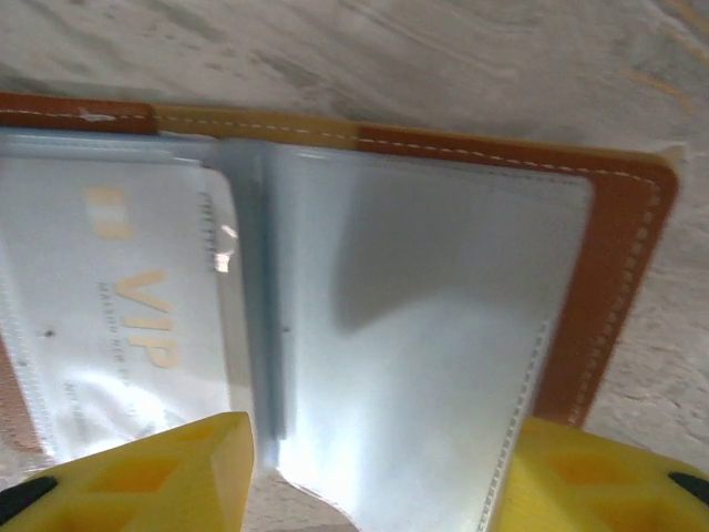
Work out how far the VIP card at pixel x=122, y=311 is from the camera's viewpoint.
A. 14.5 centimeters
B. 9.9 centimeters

B

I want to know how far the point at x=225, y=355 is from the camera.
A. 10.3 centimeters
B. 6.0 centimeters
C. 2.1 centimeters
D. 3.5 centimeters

A

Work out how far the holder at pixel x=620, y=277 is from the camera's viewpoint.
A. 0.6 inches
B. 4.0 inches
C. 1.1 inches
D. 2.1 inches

B

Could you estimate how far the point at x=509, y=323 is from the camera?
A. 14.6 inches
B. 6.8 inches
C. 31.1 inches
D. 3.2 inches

D

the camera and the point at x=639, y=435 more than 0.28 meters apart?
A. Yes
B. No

B

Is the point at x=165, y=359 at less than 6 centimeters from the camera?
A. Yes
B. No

B

